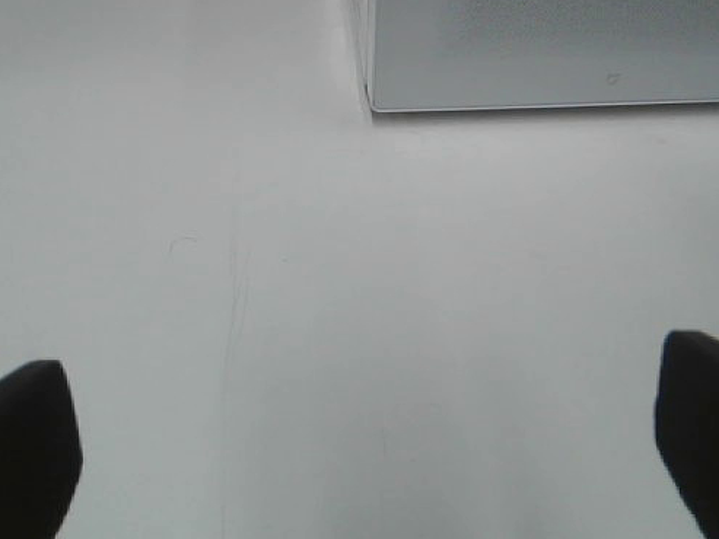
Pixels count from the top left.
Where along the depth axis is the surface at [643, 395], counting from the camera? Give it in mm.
395

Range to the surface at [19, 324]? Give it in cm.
42

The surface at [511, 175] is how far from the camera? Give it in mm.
496

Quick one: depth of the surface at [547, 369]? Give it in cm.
40

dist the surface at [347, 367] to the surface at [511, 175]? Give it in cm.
19

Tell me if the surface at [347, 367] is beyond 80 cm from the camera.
No.

